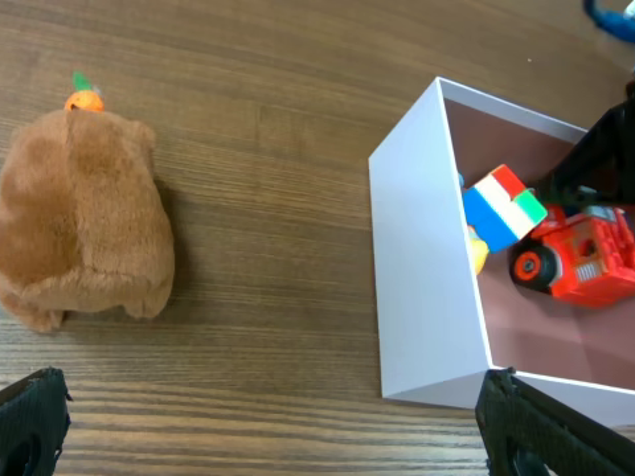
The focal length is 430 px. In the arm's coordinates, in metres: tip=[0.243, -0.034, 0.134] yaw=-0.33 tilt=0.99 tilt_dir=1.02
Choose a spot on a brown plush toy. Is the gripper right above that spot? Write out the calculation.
Brown plush toy: at (81, 246)
Where the gripper would land: (181, 435)
Gap right in the picture ≈ -0.056 m
Gap up in the picture ≈ 0.063 m
Picture right, in the arm's axes = (cos(yaw), sin(yaw)) = (cos(-0.33), sin(-0.33)) = (0.946, -0.324)
Picture up, in the arm's axes = (-sin(yaw), cos(yaw)) = (0.324, 0.946)
Move = gap right × picture right + gap up × picture up = -0.056 × (0.946, -0.324) + 0.063 × (0.324, 0.946) = (-0.033, 0.078) m
New position = tip + move = (0.243, -0.034) + (-0.033, 0.078) = (0.210, 0.044) m
Length of the move = √((-0.033)² + 0.078²) = 0.085 m
Lined up (within 0.02 m)? 0.085 ≥ 0.02, so no
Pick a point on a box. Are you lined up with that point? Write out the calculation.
Box: at (607, 357)
Where the gripper would land: (181, 435)
Gap right in the picture ≈ 0.300 m
Gap up in the picture ≈ 0.057 m
Picture right, in the arm's axes = (cos(yaw), sin(yaw)) = (cos(-0.33), sin(-0.33)) = (0.946, -0.324)
Picture up, in the arm's axes = (-sin(yaw), cos(yaw)) = (0.324, 0.946)
Move = gap right × picture right + gap up × picture up = 0.300 × (0.946, -0.324) + 0.057 × (0.324, 0.946) = (0.302, -0.043) m
New position = tip + move = (0.243, -0.034) + (0.302, -0.043) = (0.545, -0.077) m
Length of the move = √(0.302² + (-0.043)²) = 0.305 m
Lined up (within 0.02 m)? 0.305 ≥ 0.02, so no
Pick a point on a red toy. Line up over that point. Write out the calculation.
Red toy: at (581, 262)
Where the gripper would land: (181, 435)
Gap right in the picture ≈ 0.256 m
Gap up in the picture ≈ 0.112 m
Picture right, in the arm's axes = (cos(yaw), sin(yaw)) = (cos(-0.33), sin(-0.33)) = (0.946, -0.324)
Picture up, in the arm's axes = (-sin(yaw), cos(yaw)) = (0.324, 0.946)
Move = gap right × picture right + gap up × picture up = 0.256 × (0.946, -0.324) + 0.112 × (0.324, 0.946) = (0.278, 0.023) m
New position = tip + move = (0.243, -0.034) + (0.278, 0.023) = (0.521, -0.011) m
Length of the move = √(0.278² + 0.023²) = 0.279 m
Already lined up (within 0.02 m)? 0.279 ≥ 0.02, so no
